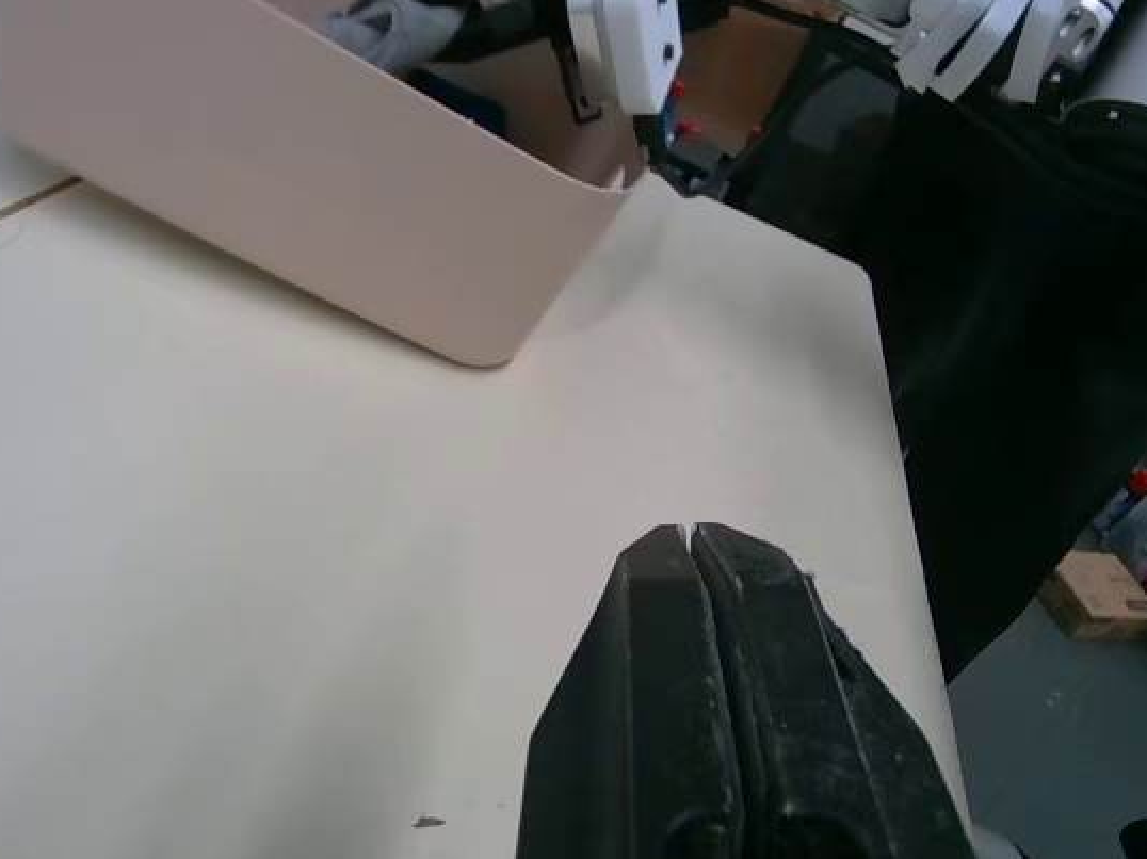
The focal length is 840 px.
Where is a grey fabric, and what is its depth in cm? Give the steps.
Pixel: (399, 33)
Edges: (325, 17), (447, 46)
Apparent size = √((447 - 325)² + (46 - 17)²) = 125 px
Real size ≈ 4.5 cm
Distance from the camera = focal length · real size / apparent size = 840 · 4.5 / 125 = 30.2 cm
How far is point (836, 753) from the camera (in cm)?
6.2
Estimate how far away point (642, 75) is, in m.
0.30
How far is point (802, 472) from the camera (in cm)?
38.7
